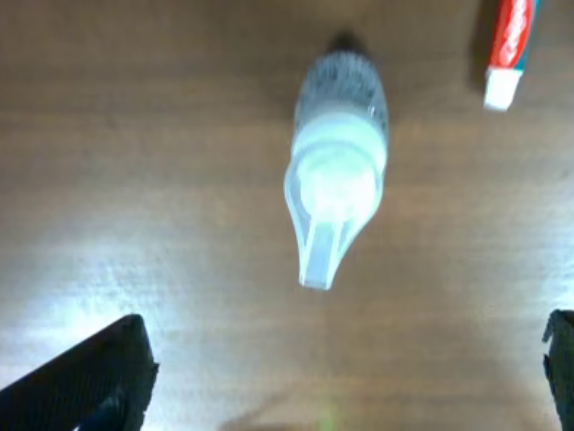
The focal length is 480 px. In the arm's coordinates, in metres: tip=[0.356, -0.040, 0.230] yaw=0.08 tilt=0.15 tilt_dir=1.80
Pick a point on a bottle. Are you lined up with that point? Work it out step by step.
Bottle: at (335, 174)
Spot straight below the gripper: (357, 191)
Offset right in the image ≈ -0.008 m
Offset up in the image ≈ 0.007 m
Image right, in the arm's axes = (cos(yaw), sin(yaw)) = (cos(0.08), sin(0.08)) = (0.997, 0.080)
Image up, in the arm's axes = (-sin(yaw), cos(yaw)) = (-0.080, 0.997)
Move = offset right × image right + offset up × image up = -0.008 × (0.997, 0.080) + 0.007 × (-0.080, 0.997) = (-0.009, 0.006) m
Target = tip + move = (0.356, -0.040) + (-0.009, 0.006) = (0.347, -0.034) m
Length of the move = √((-0.009)² + 0.006²) = 0.011 m
Lined up (within 0.02 m)? 0.011 < 0.02, so yes
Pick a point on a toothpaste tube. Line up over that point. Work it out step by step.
Toothpaste tube: at (507, 67)
Spot straight below the gripper: (357, 191)
Offset right in the image ≈ 0.090 m
Offset up in the image ≈ 0.034 m
Image right, in the arm's axes = (cos(yaw), sin(yaw)) = (cos(0.08), sin(0.08)) = (0.997, 0.080)
Image up, in the arm's axes = (-sin(yaw), cos(yaw)) = (-0.080, 0.997)
Move = offset right × image right + offset up × image up = 0.090 × (0.997, 0.080) + 0.034 × (-0.080, 0.997) = (0.087, 0.041) m
Target = tip + move = (0.356, -0.040) + (0.087, 0.041) = (0.443, 0.001) m
Length of the move = √(0.087² + 0.041²) = 0.096 m
Lined up to begin with (within 0.02 m)? 0.096 ≥ 0.02, so no
